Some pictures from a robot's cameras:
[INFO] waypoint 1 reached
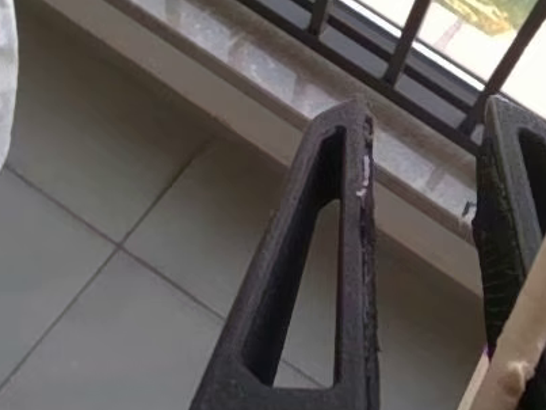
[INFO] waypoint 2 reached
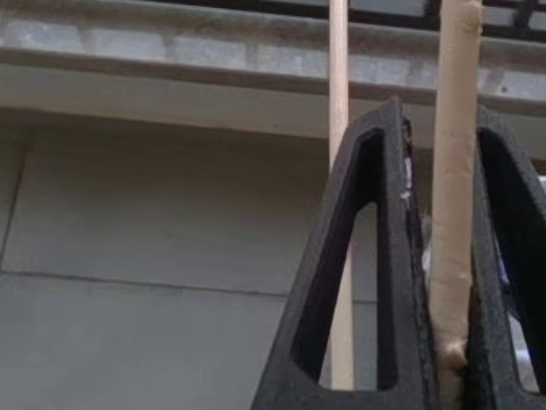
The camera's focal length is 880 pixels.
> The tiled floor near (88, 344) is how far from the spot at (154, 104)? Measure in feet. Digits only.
1.2
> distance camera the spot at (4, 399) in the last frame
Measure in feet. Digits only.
4.5
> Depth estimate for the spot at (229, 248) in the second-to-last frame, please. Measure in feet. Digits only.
4.8
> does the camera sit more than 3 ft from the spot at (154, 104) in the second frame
Yes
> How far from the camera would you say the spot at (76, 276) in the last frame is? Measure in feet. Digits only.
4.6
